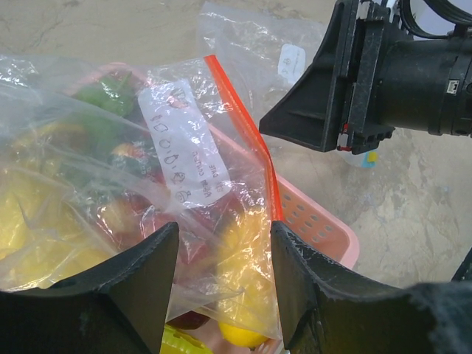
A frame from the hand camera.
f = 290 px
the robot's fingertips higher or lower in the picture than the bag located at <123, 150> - Lower
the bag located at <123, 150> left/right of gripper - Left
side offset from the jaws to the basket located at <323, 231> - 3.3 inches to the right
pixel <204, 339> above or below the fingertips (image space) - Below
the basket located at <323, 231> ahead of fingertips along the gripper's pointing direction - 2.2 inches
